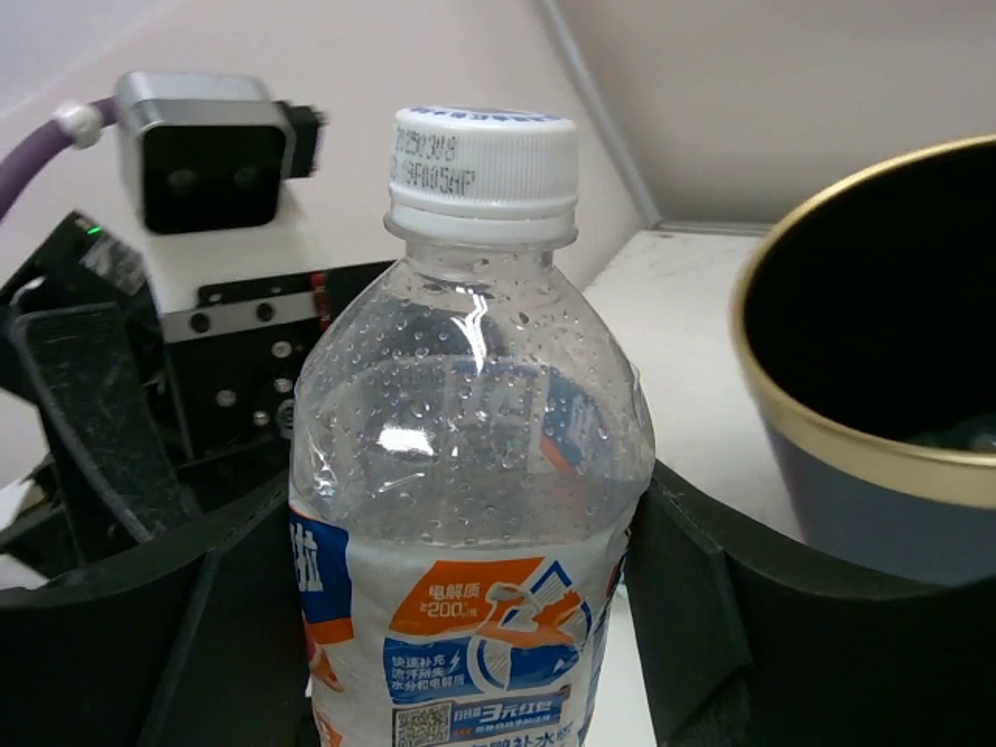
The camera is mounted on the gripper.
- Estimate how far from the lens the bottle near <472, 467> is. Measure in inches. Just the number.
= 3.6
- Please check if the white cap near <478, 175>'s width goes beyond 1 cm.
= yes
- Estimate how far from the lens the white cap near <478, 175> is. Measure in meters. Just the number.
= 0.096
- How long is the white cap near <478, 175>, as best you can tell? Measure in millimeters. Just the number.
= 31
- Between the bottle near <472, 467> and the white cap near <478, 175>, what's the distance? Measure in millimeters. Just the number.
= 45
